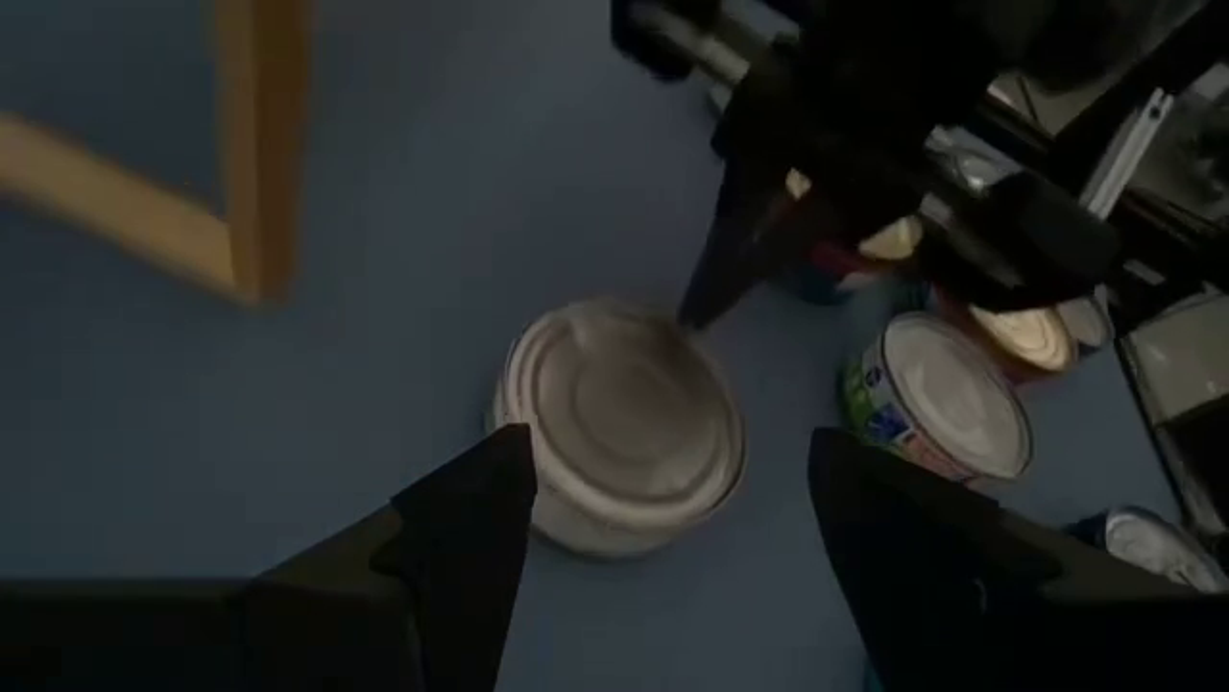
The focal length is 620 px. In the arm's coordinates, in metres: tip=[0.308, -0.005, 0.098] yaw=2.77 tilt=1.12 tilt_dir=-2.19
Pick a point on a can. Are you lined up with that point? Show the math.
Can: at (932, 404)
Going straight down, the gripper lands at: (496, 629)
Gap right in the image ≈ 0.164 m
Gap up in the image ≈ 0.098 m
Image right, in the arm's axes = (cos(yaw), sin(yaw)) = (cos(2.77), sin(2.77)) = (-0.932, 0.363)
Image up, in the arm's axes = (-sin(yaw), cos(yaw)) = (-0.363, -0.932)
Move = gap right × image right + gap up × image up = 0.164 × (-0.932, 0.363) + 0.098 × (-0.363, -0.932) = (-0.188, -0.032) m
Goal = tip + move = (0.308, -0.005) + (-0.188, -0.032) = (0.120, -0.037) m
Distance to move = √((-0.188)² + (-0.032)²) = 0.191 m
Lined up (within 0.02 m)? 0.191 ≥ 0.02, so no
